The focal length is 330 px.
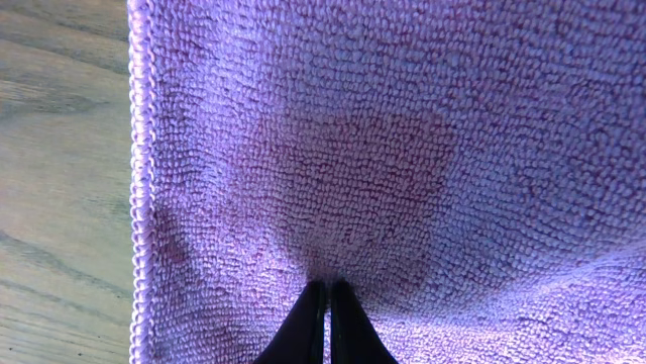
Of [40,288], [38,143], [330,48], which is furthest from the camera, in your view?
[40,288]

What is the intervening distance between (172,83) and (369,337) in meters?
0.06

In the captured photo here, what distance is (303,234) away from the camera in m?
0.08

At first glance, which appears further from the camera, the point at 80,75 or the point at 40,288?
the point at 40,288

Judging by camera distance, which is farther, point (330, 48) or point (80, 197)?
point (80, 197)

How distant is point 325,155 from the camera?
0.07 meters

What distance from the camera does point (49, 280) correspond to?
11.2 cm

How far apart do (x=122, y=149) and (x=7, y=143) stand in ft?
0.11

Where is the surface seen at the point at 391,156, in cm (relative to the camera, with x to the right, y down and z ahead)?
(1.4, -0.6, 6.9)

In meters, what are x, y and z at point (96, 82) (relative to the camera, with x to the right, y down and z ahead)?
(-0.053, -0.023, 0.075)

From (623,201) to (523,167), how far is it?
0.02 m

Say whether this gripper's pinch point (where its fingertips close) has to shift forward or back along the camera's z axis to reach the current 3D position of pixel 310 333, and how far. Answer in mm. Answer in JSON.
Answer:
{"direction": "back", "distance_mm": 30}

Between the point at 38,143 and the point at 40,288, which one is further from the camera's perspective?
the point at 40,288

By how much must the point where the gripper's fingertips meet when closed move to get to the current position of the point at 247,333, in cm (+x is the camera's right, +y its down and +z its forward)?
(-2.2, 1.1, 0.2)

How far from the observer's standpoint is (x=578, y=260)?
0.231 ft

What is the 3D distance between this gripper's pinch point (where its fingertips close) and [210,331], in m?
0.03

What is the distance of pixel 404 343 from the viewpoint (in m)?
0.09

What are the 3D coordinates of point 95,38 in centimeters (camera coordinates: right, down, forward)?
(-5.0, -3.1, 7.0)

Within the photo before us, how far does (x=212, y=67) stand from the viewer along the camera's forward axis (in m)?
0.06

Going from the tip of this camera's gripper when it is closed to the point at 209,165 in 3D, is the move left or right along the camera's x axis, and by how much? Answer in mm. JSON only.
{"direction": "left", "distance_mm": 25}

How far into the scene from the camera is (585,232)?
0.220 ft

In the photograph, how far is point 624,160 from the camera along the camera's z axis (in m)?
0.06

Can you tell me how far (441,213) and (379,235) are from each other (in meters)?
0.01

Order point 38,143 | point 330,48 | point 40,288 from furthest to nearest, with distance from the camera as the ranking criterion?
point 40,288
point 38,143
point 330,48

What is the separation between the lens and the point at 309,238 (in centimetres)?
8.0

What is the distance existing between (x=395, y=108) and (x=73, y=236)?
10.3 cm

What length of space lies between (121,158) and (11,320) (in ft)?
0.33
